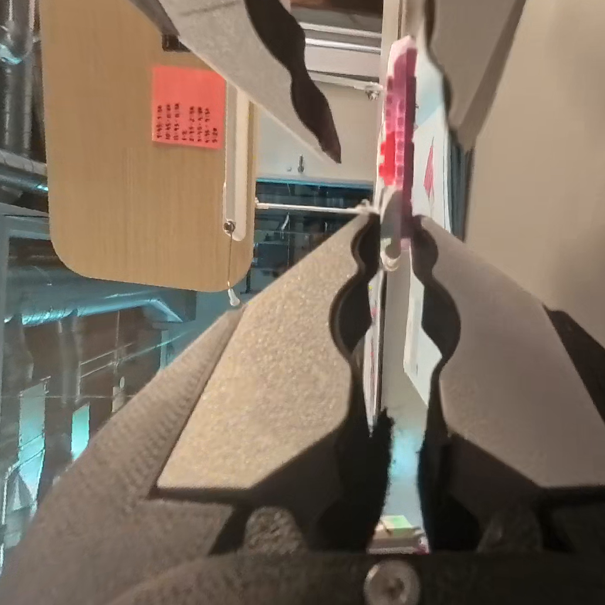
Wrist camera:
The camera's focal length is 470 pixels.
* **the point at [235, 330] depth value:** 96 mm
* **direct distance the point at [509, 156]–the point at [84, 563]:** 189 mm
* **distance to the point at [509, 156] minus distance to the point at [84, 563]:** 119 mm
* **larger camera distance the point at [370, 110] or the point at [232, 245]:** The point at [370, 110]
